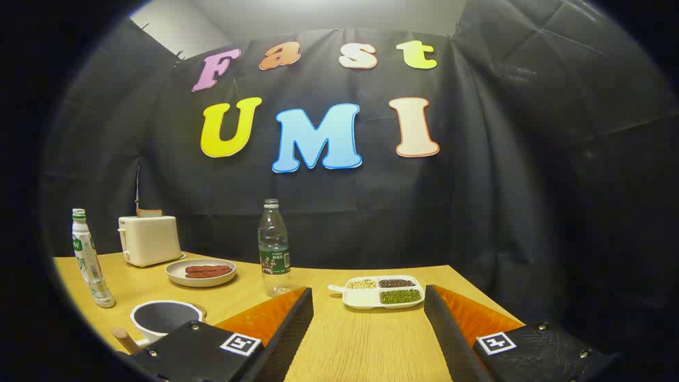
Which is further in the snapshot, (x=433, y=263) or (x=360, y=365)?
(x=433, y=263)

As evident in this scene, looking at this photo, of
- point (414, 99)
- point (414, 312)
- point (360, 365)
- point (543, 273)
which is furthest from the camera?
point (414, 99)

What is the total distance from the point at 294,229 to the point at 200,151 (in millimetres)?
596

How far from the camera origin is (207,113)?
895 mm

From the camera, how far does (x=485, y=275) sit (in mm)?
704

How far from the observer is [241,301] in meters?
0.341

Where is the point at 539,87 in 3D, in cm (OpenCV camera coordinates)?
(80.6, -53.0, 55.8)

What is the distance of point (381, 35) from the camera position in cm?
96.9

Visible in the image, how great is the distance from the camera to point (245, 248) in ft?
2.578

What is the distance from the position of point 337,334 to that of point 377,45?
1.328m

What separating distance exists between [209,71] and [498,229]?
170.3 cm

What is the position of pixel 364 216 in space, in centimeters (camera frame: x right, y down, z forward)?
(8.9, 10.6, 79.8)

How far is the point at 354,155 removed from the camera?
0.838m

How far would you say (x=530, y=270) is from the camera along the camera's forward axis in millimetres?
576

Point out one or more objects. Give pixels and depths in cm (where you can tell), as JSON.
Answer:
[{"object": "wooden table", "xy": [360, 363], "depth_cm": 17.4}, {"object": "cup", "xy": [164, 319]}, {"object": "bottle", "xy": [274, 248], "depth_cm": 43.7}, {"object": "sausage plate", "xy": [201, 273], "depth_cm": 44.9}]

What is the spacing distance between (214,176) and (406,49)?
1171mm

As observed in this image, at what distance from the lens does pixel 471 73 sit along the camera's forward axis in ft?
2.914

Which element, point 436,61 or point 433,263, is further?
point 436,61
